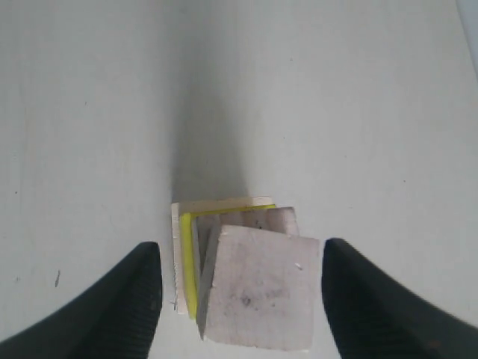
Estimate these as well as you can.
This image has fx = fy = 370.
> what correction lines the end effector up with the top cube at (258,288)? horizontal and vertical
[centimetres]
right 0.6, then down 1.6
